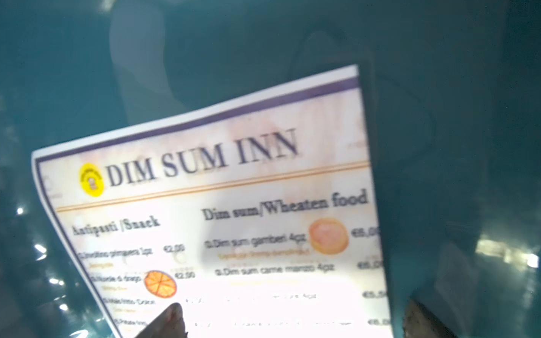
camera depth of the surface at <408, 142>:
73 millimeters
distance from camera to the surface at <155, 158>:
97 millimeters
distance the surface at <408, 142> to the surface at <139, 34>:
90 millimeters
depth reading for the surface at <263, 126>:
84 millimeters
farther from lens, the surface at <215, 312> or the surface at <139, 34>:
the surface at <215, 312>
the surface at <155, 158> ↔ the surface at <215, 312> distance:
65 millimeters
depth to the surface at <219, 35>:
79 millimeters
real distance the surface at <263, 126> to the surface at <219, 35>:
28 millimeters
